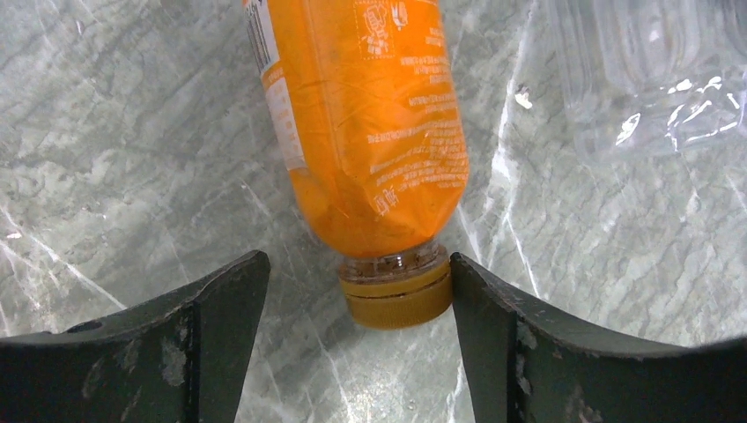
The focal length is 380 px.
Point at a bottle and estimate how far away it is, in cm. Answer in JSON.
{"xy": [351, 55], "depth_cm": 10.0}
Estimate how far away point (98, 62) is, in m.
0.14
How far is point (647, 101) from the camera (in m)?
0.18
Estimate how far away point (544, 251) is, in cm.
17.5
